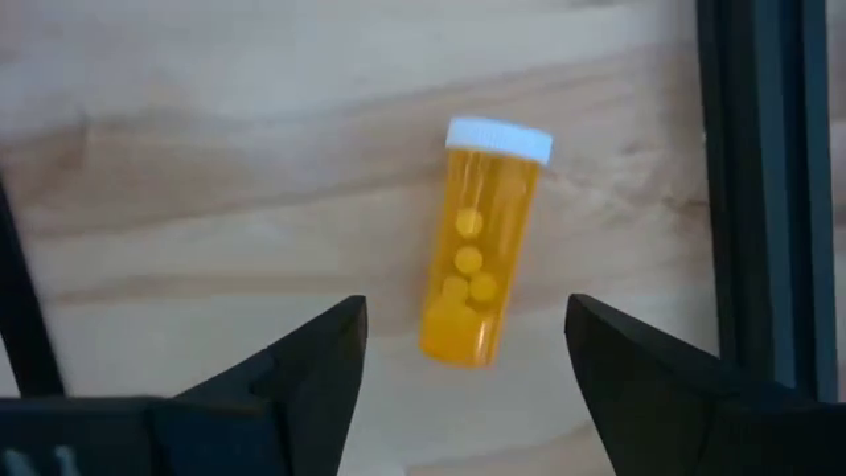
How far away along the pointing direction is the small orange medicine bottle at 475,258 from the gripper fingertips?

0.011 m

